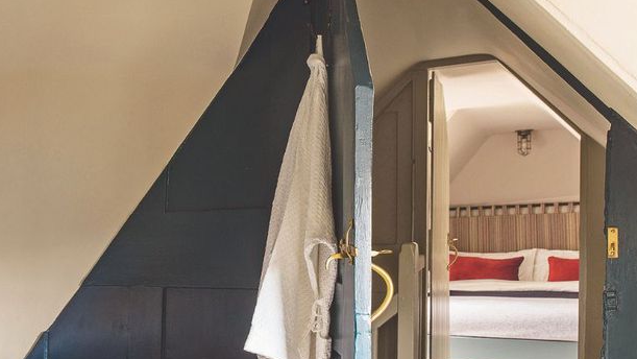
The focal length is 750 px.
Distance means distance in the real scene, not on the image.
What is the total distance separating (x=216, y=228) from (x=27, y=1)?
1.08 metres

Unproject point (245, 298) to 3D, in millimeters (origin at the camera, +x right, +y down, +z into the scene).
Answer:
(-238, 385, 2394)

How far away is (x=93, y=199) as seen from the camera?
2.65m

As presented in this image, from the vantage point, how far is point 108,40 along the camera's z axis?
101 inches

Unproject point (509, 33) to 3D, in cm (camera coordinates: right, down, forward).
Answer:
(66, -51, 276)

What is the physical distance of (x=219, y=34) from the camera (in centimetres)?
243

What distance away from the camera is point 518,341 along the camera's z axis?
538cm

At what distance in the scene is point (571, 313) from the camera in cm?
538

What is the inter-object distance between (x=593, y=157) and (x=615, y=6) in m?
2.28

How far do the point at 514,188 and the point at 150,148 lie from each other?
542cm

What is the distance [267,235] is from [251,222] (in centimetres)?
13

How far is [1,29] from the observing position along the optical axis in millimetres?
2713

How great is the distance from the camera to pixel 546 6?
1.56 meters

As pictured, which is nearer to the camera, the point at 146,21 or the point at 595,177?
the point at 146,21

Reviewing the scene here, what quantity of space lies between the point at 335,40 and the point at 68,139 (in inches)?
50.0

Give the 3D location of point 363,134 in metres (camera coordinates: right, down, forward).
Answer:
(0.08, -0.09, 1.51)

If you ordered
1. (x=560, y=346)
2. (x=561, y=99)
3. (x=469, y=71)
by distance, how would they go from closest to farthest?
(x=561, y=99) → (x=469, y=71) → (x=560, y=346)

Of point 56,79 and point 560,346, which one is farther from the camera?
point 560,346

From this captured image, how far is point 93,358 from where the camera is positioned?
262 cm

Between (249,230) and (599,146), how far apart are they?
1.89m

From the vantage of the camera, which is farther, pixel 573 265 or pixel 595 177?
pixel 573 265

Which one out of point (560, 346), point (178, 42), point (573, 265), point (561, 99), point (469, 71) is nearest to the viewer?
point (178, 42)

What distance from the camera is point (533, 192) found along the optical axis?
7.33m
